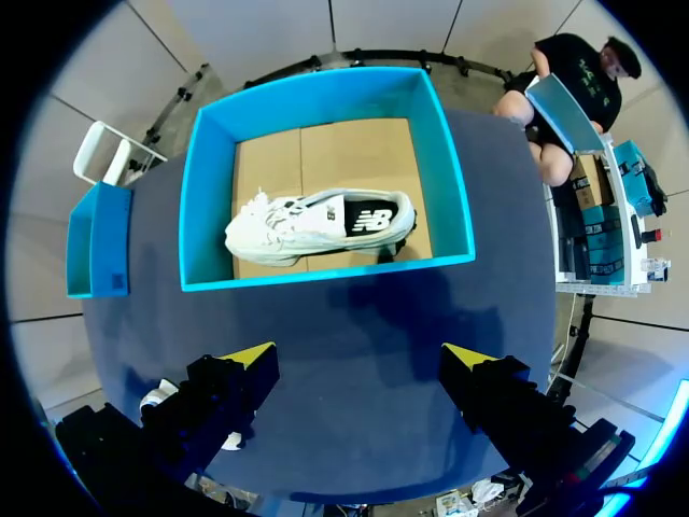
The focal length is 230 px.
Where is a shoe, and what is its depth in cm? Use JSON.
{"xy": [273, 232], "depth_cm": 28.5}
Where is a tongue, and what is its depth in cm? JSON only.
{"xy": [324, 218], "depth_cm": 26.9}
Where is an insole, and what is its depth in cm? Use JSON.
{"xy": [367, 218], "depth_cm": 32.7}
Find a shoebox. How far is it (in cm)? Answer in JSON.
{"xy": [309, 101], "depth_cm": 30.2}
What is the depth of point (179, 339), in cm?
37.2
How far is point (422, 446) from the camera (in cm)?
36.3
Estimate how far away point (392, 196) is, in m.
0.279
